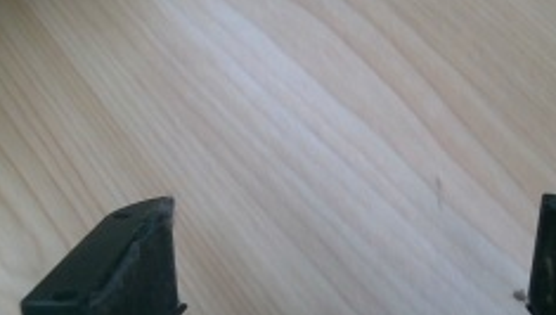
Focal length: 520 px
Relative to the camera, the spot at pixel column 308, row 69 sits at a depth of 0.179 meters.
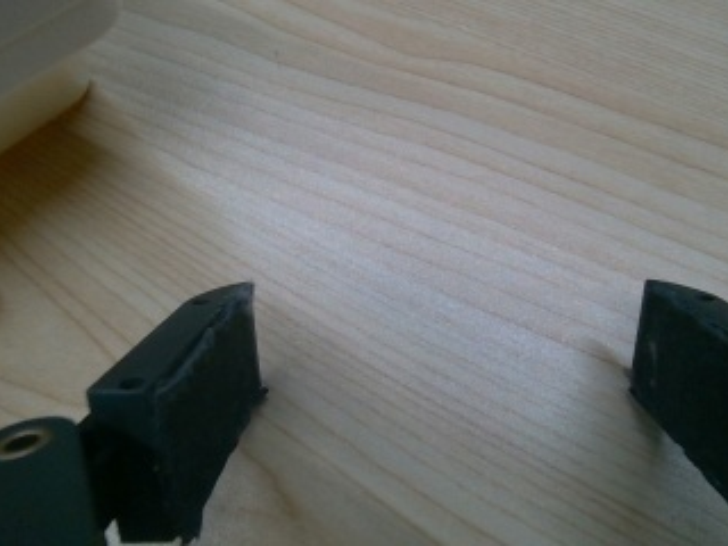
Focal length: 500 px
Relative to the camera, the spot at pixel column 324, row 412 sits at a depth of 0.106 meters.
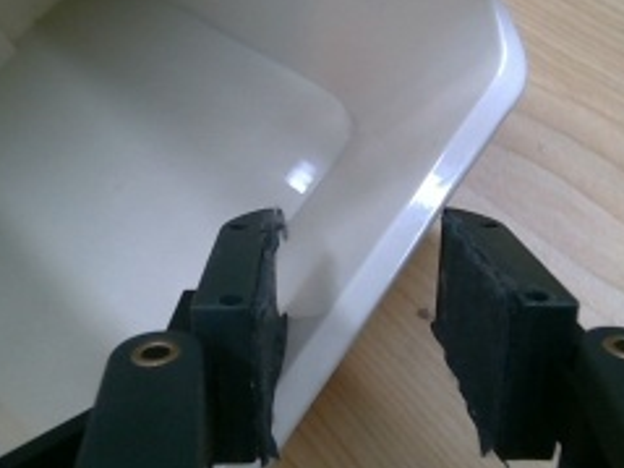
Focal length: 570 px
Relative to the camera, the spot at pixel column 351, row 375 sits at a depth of 0.151 meters.
